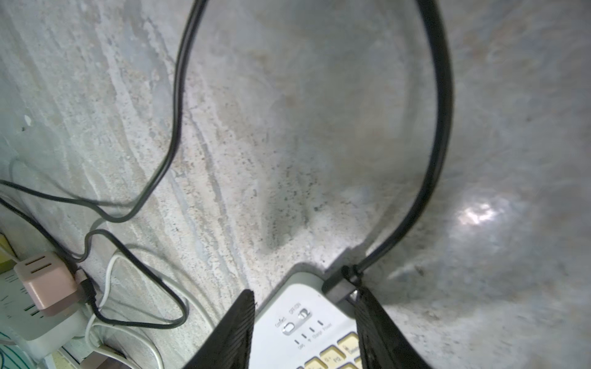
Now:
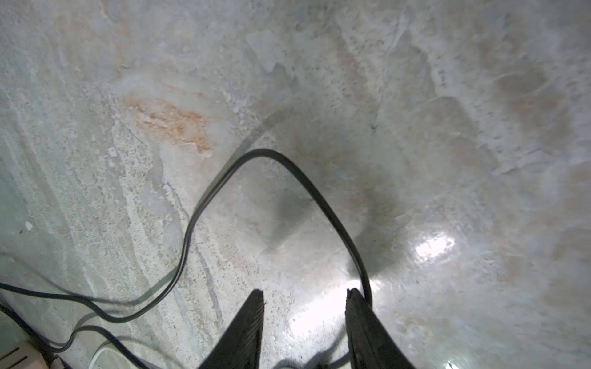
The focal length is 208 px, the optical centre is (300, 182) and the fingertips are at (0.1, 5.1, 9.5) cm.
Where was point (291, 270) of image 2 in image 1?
[314, 130]
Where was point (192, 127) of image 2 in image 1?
out of view
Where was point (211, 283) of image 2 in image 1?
[211, 165]
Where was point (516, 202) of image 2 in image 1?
out of view
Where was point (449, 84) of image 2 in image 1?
out of view
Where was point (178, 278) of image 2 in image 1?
[172, 162]
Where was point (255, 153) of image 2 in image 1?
out of view
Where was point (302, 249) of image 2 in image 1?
[332, 88]
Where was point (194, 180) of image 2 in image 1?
[178, 3]
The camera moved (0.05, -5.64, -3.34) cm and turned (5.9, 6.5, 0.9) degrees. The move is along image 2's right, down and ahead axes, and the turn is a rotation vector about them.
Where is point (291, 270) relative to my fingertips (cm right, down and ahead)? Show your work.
In image 1: (314, 130)
Lens distortion: small
Without the rotation = (314, 130) rotated by (-5.9, -6.5, -0.9) degrees = (290, 152)
Shift in y = 152 − 270 = -118 px
Pixels from centre = 152 − 182 = -30 px
Depth = (focal length × move down − pixels from centre × move ahead) ÷ shift = (208 × (-5.64) − (-30) × (-3.34)) ÷ (-118) = (-1173.12 − 100.2) ÷ (-118) = -1273.32 ÷ (-118) = 10.8 cm
Right of the camera ≈ -0.5 cm
Down from the camera ≈ 4.3 cm
From the fingertips = (right, down, depth) − fingertips = (-0.5, 4.3, 10.8) − (0.1, 5.1, 9.5) = (-0.6, -0.8, 1.3) cm
If I closed now, would that point be between the fingertips? maybe
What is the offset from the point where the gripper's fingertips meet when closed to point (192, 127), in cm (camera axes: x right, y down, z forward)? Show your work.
In image 1: out of view, so can't triangulate
Depth by eye ≈ 10.9 cm
Right of the camera ≈ -5.7 cm
Down from the camera ≈ -2.7 cm
From the fingertips = (right, down, depth) − fingertips = (-5.7, -2.7, 10.9) − (0.1, 5.1, 9.5) = (-5.8, -7.8, 1.4) cm
If I closed now, would that point be between the fingertips? no
